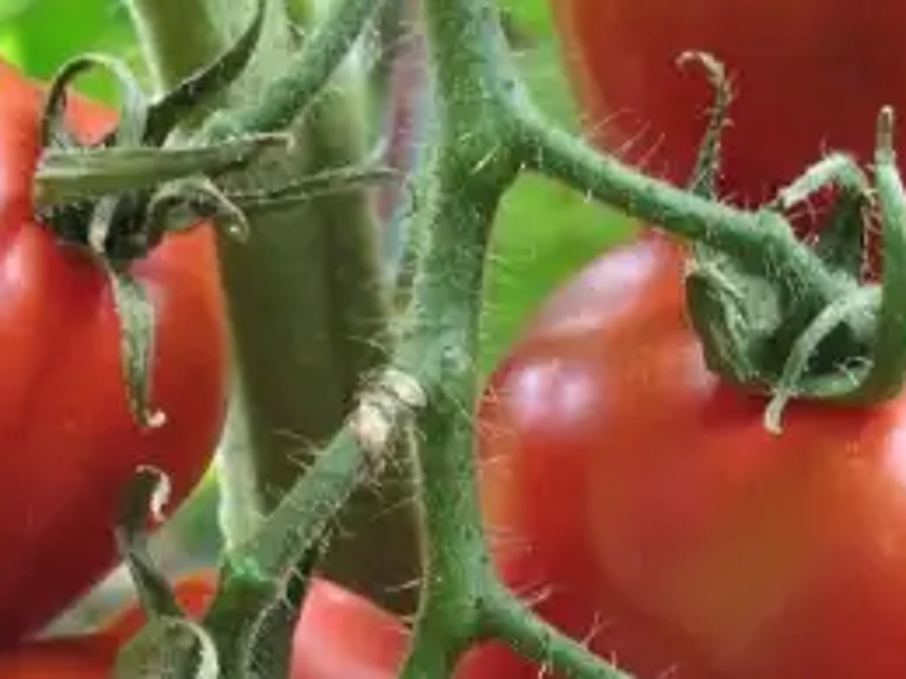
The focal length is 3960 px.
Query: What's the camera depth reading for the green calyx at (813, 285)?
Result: 28.4 centimetres
